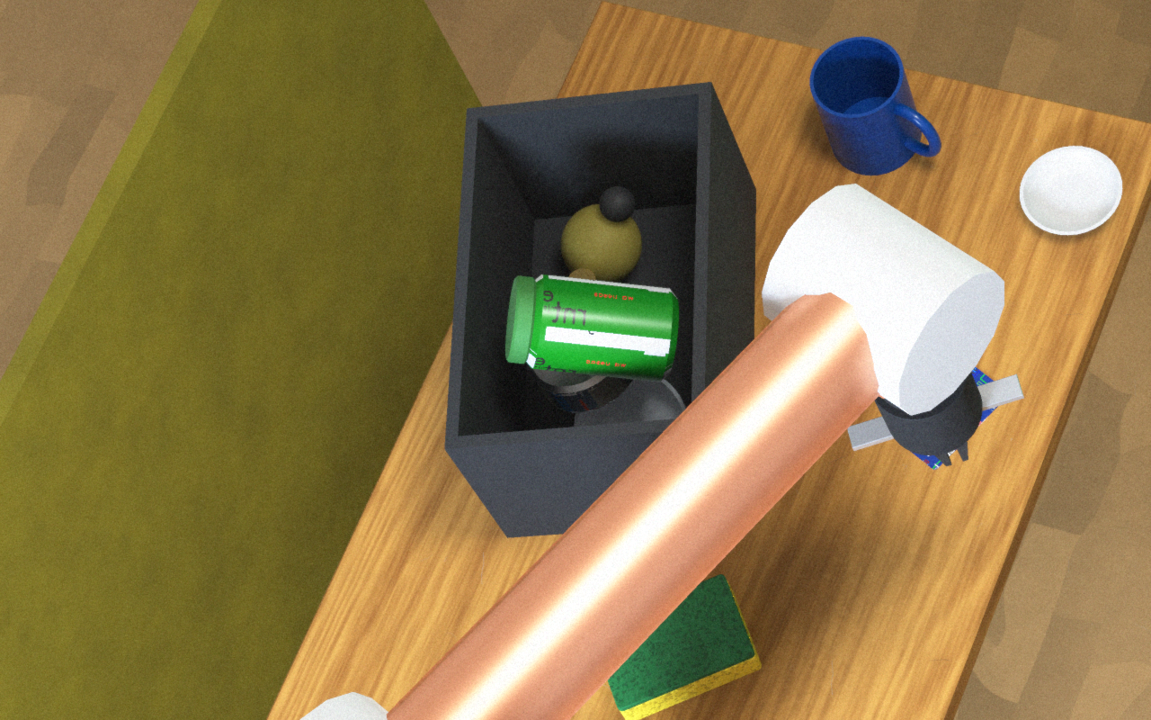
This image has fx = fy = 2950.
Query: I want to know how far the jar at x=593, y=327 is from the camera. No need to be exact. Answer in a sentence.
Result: The camera depth at the jar at x=593, y=327 is 222 cm.
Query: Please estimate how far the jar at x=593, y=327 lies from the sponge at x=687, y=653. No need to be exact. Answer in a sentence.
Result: Going straight from the jar at x=593, y=327 to the sponge at x=687, y=653 covers 26 cm.
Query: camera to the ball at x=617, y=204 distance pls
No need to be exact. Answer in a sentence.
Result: The estimated depth of the ball at x=617, y=204 from the camera is 237 cm.
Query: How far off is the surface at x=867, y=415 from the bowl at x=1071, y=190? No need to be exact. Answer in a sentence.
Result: Measured in 3D, the distance from the bowl at x=1071, y=190 to the surface at x=867, y=415 is 25 cm.
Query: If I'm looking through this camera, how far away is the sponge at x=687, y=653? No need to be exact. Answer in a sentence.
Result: In this image, the depth of the sponge at x=687, y=653 is roughly 224 cm.
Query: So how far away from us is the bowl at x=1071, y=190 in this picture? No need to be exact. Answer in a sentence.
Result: In this image, the depth of the bowl at x=1071, y=190 is roughly 237 cm.
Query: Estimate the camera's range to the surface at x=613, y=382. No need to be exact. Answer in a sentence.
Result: The camera's distance to the surface at x=613, y=382 comes out to 230 cm.
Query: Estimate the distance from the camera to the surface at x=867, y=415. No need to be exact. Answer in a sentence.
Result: Relative to the camera, the surface at x=867, y=415 sits at a depth of 233 cm.
